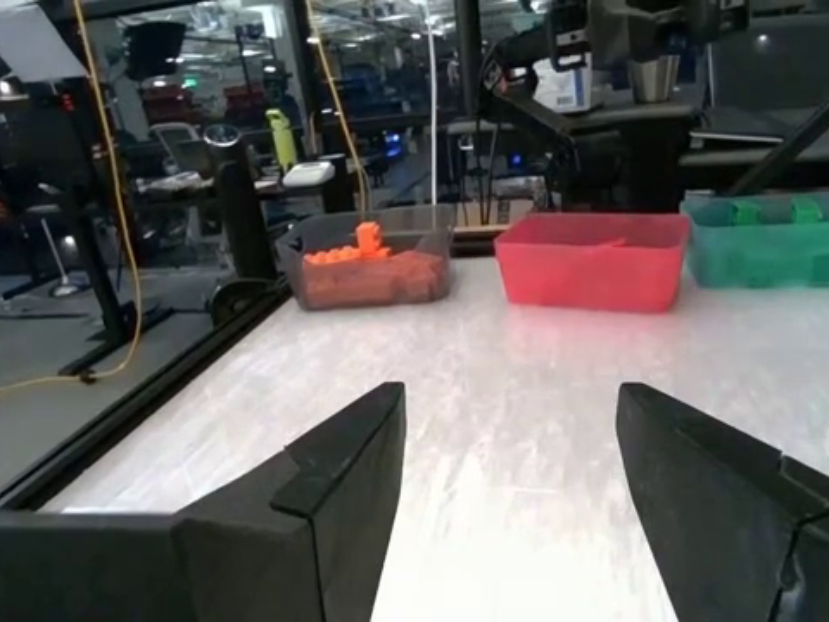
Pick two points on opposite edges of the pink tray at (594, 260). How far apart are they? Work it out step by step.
Physical span ~ 18.0 cm
Edges: (496, 260), (682, 263)
Span in the image = sqrt((682 - 496)**2 + (263 - 260)**2) = 186 px
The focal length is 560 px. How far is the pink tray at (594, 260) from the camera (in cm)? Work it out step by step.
Depth = focal length * physical span / span in the image = 560 * 18.0 / 186 = 54.2 cm
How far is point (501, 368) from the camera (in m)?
0.477
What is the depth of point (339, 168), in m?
2.116
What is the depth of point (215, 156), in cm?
183.8
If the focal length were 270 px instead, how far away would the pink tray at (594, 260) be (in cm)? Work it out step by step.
Depth = focal length * physical span / span in the image = 270 * 18.0 / 186 = 26.1 cm
